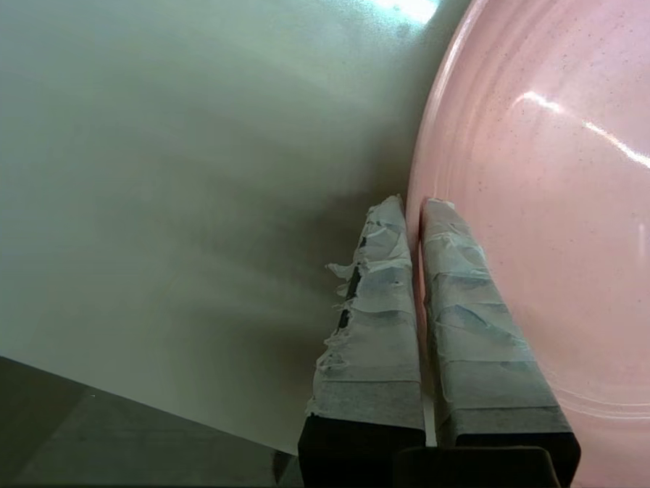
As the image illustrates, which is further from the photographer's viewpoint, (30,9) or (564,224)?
(564,224)

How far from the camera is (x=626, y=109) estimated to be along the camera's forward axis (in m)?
0.150

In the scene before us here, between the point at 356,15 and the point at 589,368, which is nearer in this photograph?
the point at 356,15

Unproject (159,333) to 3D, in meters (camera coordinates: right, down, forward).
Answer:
(-0.054, 0.029, 0.161)

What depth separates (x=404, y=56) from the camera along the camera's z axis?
129mm

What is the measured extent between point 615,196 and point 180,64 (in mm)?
152

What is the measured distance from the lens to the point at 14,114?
139 mm

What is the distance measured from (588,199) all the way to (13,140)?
18.5 cm

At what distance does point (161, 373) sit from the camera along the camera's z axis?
0.166 metres

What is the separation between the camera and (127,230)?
0.150 meters

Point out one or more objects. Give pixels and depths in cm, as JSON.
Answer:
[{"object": "counter", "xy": [127, 158], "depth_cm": 14.2}, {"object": "dish", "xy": [620, 196], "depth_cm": 16.2}]

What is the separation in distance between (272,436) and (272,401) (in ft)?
0.048

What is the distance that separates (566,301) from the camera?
166 millimetres

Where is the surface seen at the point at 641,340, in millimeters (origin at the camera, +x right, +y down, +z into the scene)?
(121, 37, 167)

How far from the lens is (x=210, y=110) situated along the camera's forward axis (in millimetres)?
137

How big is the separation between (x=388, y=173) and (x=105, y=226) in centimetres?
8.7

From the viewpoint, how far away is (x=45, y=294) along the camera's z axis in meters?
0.157
